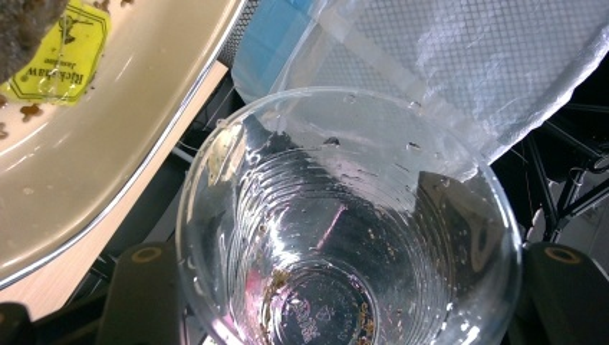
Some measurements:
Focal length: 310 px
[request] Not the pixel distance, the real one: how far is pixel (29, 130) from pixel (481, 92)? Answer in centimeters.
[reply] 18.7 centimeters
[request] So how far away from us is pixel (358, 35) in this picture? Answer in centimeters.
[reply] 15.8 centimeters
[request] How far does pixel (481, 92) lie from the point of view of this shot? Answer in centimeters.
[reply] 15.6 centimeters
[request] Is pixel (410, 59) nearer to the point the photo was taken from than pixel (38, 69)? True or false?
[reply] False
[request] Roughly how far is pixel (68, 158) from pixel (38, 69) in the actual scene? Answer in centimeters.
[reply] 3.1 centimeters
